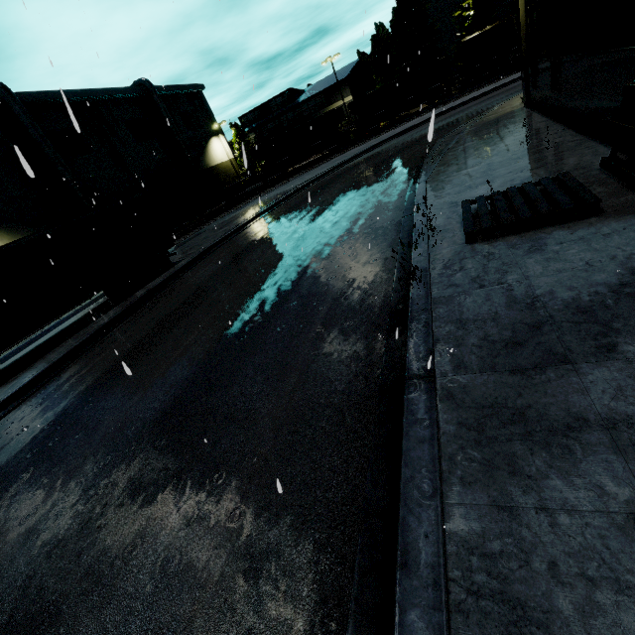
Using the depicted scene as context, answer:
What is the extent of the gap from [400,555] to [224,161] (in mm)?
59123

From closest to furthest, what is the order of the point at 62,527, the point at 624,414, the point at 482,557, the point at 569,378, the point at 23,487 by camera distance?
1. the point at 482,557
2. the point at 624,414
3. the point at 569,378
4. the point at 62,527
5. the point at 23,487

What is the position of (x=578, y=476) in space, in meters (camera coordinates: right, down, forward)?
(1.88, 1.15, 2.29)

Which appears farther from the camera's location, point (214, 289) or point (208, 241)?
point (208, 241)

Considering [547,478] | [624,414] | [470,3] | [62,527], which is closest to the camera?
[547,478]

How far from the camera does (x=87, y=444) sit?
5.79 m

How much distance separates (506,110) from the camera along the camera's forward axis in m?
16.2

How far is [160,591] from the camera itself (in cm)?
305

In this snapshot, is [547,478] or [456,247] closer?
[547,478]

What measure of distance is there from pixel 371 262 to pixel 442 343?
402 centimetres

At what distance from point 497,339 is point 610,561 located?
217 centimetres

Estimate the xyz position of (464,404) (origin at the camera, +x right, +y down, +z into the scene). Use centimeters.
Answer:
(146, 86, 314)

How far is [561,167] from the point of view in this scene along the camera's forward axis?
723 cm

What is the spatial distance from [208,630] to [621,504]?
128 inches

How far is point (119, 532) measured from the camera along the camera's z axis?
3.85m

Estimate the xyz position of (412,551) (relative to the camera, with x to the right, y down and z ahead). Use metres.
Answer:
(0.68, 1.68, 2.29)

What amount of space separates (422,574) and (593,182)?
733 centimetres

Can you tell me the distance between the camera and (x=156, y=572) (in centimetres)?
323

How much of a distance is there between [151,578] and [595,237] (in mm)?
6940

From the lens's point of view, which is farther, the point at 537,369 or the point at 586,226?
the point at 586,226

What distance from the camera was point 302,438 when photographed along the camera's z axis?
395 centimetres

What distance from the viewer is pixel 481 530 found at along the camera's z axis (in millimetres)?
2252

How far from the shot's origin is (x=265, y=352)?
6047mm
